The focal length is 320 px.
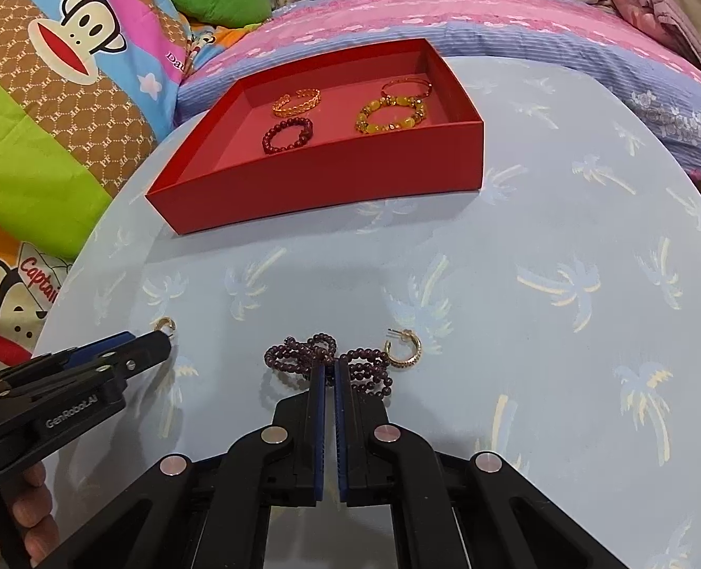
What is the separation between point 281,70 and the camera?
1.091 ft

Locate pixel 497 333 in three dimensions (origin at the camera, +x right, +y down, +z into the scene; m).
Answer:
(0.071, 0.023, 0.144)

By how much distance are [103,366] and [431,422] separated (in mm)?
144

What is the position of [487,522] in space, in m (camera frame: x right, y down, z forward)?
(0.031, 0.051, 0.052)

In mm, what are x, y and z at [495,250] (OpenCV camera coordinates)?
(81, -19, 169)

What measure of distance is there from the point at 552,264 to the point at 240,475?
174mm

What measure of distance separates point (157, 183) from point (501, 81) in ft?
1.196

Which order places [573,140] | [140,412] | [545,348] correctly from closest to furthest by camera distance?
[545,348] < [140,412] < [573,140]

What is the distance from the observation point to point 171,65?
0.468m

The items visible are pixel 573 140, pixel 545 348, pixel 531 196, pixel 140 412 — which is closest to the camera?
pixel 545 348

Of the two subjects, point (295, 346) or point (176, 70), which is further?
point (176, 70)

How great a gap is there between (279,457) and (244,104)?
1.359ft

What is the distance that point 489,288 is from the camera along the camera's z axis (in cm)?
15.7

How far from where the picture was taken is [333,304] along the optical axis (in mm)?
175

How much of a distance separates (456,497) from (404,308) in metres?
0.106

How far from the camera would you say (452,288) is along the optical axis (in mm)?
163

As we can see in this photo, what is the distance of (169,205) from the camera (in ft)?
0.710

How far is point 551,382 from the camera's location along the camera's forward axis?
0.403 ft

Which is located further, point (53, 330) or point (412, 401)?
point (53, 330)

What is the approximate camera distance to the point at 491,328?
14.6 centimetres

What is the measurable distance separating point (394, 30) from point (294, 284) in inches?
17.60

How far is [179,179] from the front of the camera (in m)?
0.247

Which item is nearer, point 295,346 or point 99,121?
point 295,346
